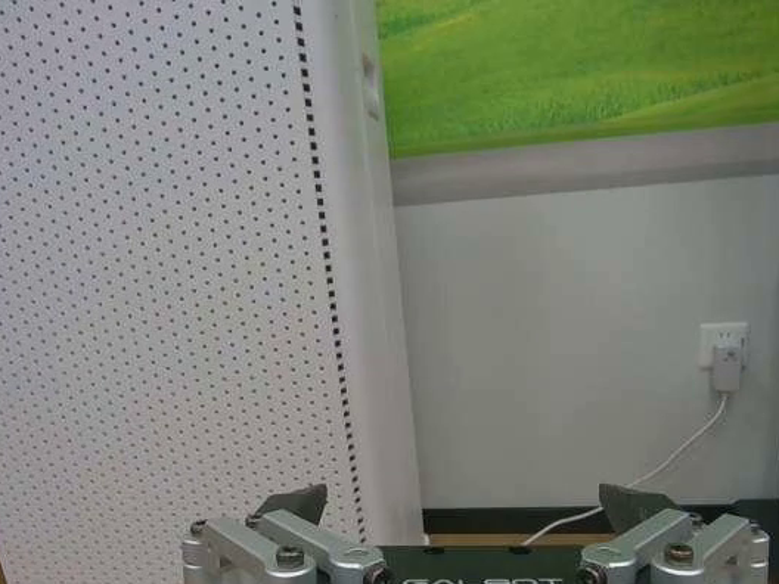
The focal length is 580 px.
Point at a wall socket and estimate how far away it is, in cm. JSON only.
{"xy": [719, 332], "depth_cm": 106.3}
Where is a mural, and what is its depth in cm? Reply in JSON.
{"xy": [486, 74], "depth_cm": 99.5}
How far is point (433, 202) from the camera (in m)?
1.064
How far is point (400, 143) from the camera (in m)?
1.041
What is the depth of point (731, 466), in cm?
113.8
